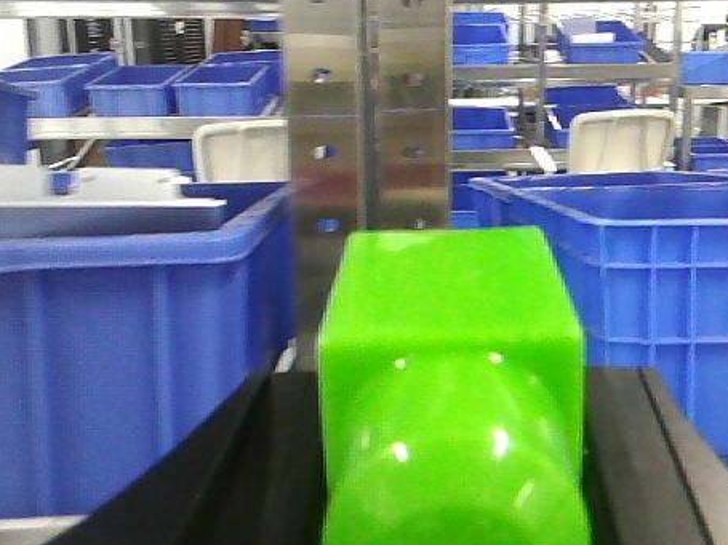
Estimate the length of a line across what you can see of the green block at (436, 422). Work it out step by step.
Real span ≈ 2.9 cm
Edges: (323, 425), (582, 420)
Apparent span = sqrt((582 - 323)^2 + (425 - 420)^2) = 259 px
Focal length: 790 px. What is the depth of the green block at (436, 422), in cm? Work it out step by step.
Distance = focal length * real span / apparent span = 790 * 2.9 / 259 = 8.8 cm
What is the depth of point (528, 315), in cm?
9.1
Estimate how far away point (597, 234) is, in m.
0.52
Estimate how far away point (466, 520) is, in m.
0.08
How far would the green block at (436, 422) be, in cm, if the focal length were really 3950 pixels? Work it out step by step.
Distance = focal length * real span / apparent span = 3950 * 2.9 / 259 = 44.2 cm
